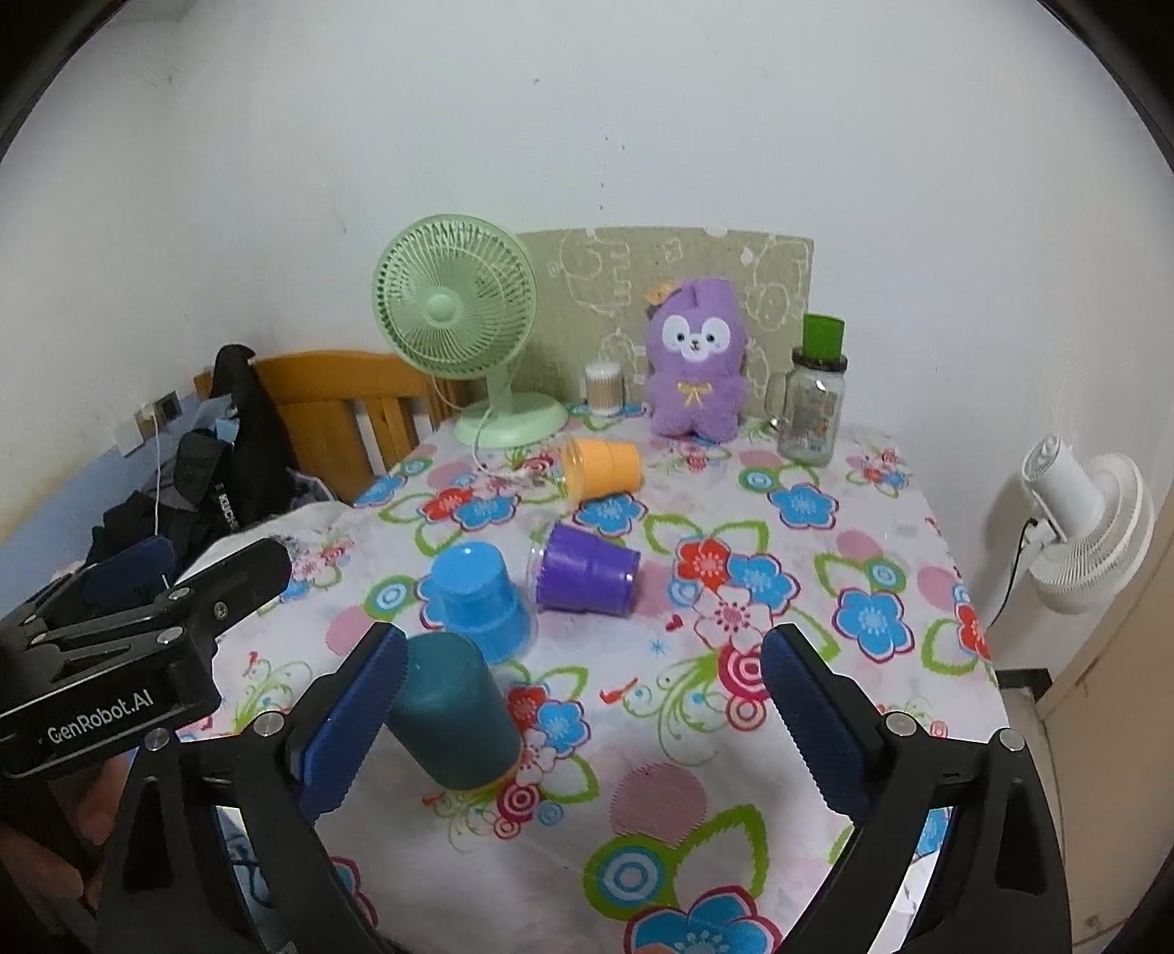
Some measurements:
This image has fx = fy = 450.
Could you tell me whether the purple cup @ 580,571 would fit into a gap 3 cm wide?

nope

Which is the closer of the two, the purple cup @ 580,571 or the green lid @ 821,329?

the purple cup

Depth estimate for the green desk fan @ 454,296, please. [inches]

about 18.4 in

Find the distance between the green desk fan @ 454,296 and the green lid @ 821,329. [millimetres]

about 428 mm

